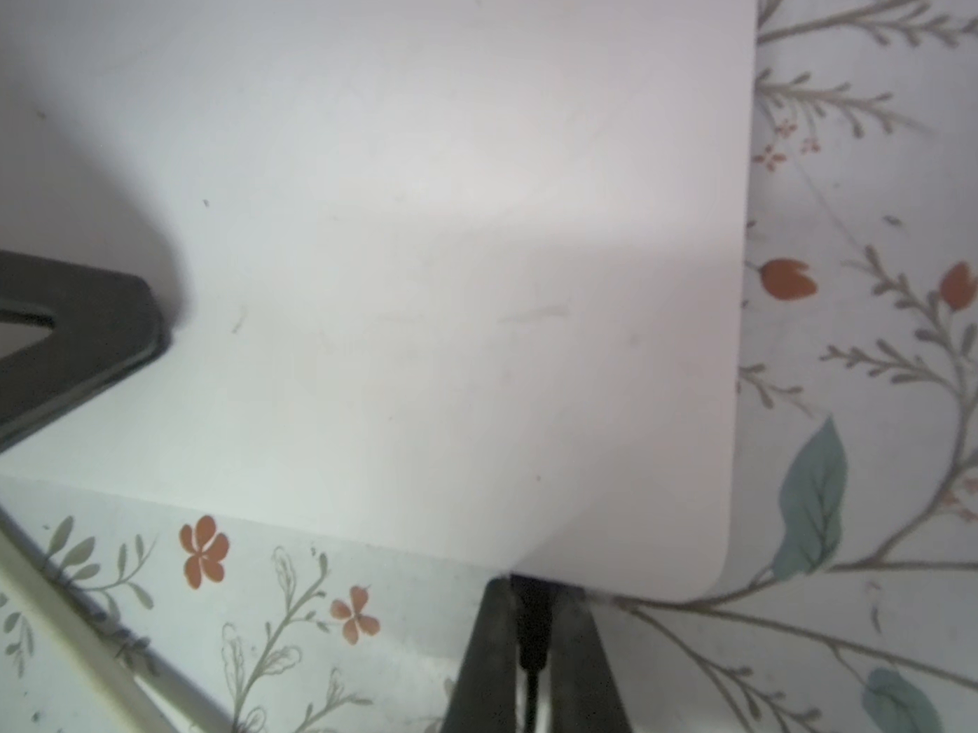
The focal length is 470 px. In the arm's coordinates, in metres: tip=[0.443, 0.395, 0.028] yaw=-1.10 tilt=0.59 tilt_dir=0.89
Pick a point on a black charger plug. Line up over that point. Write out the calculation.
Black charger plug: pixel (532, 625)
Going straight down, the gripper lands at: (538, 610)
Gap right in the image ≈ -0.001 m
Gap up in the image ≈ -0.003 m
Image right, in the arm's axes = (cos(yaw), sin(yaw)) = (cos(-1.10), sin(-1.10)) = (0.454, -0.891)
Image up, in the arm's axes = (-sin(yaw), cos(yaw)) = (0.891, 0.454)
Move = gap right × image right + gap up × image up = -0.001 × (0.454, -0.891) + (-0.003) × (0.891, 0.454) = (-0.003, 0.000) m
New position = tip + move = (0.443, 0.395) + (-0.003, 0.000) = (0.440, 0.395) m
Length of the move = √((-0.003)² + 0.000²) = 0.003 m
Lined up before the move (within 0.02 m)? 0.003 < 0.02, so yes
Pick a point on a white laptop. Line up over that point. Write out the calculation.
White laptop: pixel (377, 222)
Going straight down, the gripper lands at: (538, 610)
Gap right in the image ≈ -0.028 m
Gap up in the image ≈ 0.071 m
Image right, in the arm's axes = (cos(yaw), sin(yaw)) = (cos(-1.10), sin(-1.10)) = (0.454, -0.891)
Image up, in the arm's axes = (-sin(yaw), cos(yaw)) = (0.891, 0.454)
Move = gap right × image right + gap up × image up = -0.028 × (0.454, -0.891) + 0.071 × (0.891, 0.454) = (0.051, 0.057) m
New position = tip + move = (0.443, 0.395) + (0.051, 0.057) = (0.494, 0.452) m
Length of the move = √(0.051² + 0.057²) = 0.076 m
Lined up before the move (within 0.02 m)? 0.076 ≥ 0.02, so no
